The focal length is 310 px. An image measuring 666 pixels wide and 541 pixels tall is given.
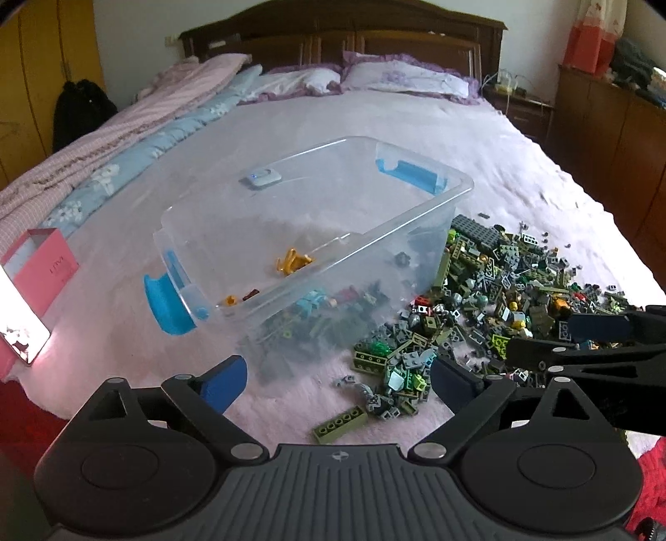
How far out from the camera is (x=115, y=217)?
0.58 metres

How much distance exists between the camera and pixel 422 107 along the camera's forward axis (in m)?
1.10

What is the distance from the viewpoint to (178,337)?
32.6 cm

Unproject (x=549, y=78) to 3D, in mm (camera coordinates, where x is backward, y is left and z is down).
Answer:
(-1392, -1425, -1407)

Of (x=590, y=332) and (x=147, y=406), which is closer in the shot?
(x=147, y=406)

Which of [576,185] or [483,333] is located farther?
[576,185]

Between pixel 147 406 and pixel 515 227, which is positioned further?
pixel 515 227

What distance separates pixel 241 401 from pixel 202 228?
0.18 meters

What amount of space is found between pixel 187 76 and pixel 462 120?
1387 millimetres

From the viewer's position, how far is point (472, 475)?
4.9 centimetres

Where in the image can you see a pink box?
(45, 266)

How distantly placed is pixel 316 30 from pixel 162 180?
1.52 m

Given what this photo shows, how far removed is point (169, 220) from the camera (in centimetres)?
26.1

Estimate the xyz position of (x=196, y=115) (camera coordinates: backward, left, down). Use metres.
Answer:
(-1.058, 0.601, -0.712)

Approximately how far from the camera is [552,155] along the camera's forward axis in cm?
152.0

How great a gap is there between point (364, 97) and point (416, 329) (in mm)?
1263

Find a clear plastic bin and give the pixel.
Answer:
(421, 216)

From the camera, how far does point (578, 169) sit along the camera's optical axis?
131.1 centimetres

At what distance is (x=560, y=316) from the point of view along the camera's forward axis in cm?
30.7

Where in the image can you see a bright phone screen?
[21, 312]
